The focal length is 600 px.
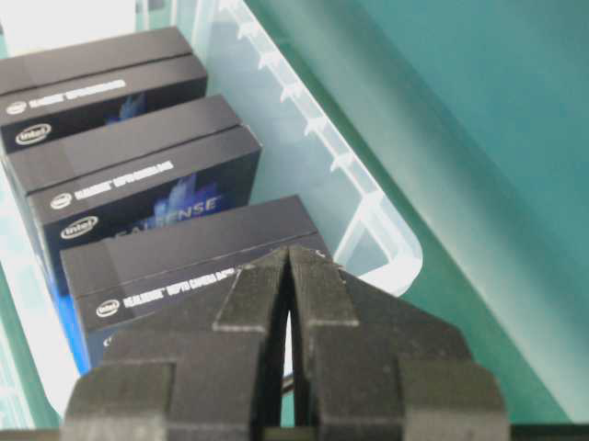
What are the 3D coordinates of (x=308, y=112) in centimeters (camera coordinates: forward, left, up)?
(36.6, -1.1, 7.1)

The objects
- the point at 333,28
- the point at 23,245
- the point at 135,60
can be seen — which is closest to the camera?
the point at 23,245

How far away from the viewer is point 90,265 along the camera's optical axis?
0.32 meters

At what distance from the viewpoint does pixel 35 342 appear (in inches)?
9.74

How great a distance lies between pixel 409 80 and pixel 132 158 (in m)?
0.30

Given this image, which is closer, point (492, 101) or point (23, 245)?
point (23, 245)

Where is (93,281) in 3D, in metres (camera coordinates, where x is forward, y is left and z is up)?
(0.317, 0.104, -0.028)

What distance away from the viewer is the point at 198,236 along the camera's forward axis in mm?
348

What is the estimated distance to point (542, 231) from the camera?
48.8 centimetres

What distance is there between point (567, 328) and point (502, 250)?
3.24 inches

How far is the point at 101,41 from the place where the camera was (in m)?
0.43

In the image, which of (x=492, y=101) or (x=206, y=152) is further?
(x=492, y=101)

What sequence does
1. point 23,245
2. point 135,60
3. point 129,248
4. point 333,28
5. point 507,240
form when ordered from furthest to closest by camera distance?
point 333,28, point 507,240, point 135,60, point 129,248, point 23,245

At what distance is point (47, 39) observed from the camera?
430 mm

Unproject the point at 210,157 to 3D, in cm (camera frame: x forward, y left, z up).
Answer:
(38.6, 5.2, 4.6)

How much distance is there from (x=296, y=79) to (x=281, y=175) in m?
0.07

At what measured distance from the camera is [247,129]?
407 millimetres

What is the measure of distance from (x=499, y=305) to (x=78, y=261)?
34.9 cm

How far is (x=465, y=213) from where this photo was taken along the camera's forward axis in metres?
0.54

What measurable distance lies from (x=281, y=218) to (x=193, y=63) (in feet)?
0.48

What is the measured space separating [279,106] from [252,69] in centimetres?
3.6

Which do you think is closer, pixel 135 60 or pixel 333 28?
pixel 135 60

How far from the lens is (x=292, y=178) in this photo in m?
0.40
